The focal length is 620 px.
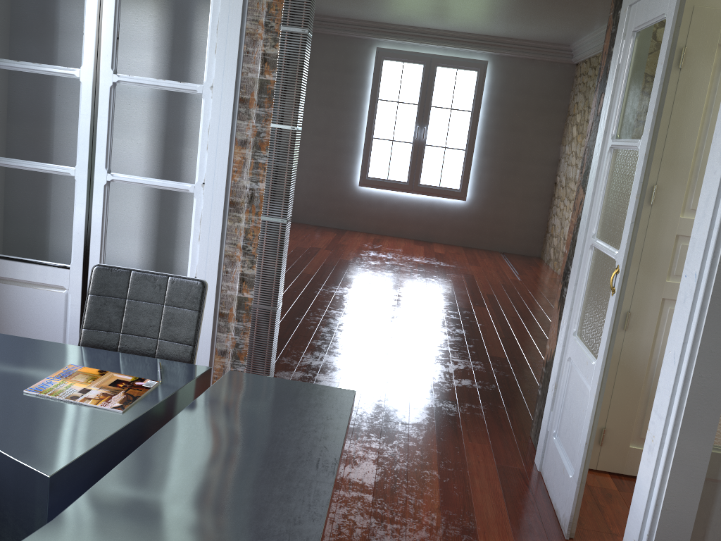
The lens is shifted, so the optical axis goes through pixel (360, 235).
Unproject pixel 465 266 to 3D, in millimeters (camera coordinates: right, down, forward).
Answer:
(1305, 387, 7784)

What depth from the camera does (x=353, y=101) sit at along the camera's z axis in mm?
9080

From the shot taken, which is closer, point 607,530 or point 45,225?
point 607,530

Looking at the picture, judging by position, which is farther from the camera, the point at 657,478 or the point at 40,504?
the point at 657,478

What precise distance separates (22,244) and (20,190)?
279 millimetres

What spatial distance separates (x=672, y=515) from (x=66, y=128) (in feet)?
9.93

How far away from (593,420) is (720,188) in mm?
1157

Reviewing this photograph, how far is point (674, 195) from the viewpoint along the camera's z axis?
2.86 m

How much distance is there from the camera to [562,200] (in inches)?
331

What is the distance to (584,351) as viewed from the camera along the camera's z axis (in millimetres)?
2643

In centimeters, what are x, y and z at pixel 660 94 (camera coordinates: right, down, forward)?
(107, -50, 222)

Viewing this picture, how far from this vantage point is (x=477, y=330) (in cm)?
519

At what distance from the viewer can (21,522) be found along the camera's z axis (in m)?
1.47

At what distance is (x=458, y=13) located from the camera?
7378mm

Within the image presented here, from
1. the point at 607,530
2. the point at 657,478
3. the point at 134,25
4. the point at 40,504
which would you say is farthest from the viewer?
the point at 134,25

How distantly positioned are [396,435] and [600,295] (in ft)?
4.25

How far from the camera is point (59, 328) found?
9.58ft

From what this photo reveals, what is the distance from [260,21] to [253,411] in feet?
5.25

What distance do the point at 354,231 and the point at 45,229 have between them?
630 centimetres

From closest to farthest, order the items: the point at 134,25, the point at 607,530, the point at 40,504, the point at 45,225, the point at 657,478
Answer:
the point at 40,504 < the point at 657,478 < the point at 607,530 < the point at 134,25 < the point at 45,225

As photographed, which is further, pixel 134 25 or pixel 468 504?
pixel 134 25

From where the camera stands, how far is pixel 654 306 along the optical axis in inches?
116

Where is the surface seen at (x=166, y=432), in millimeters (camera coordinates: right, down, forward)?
(-518, 527, 1665)
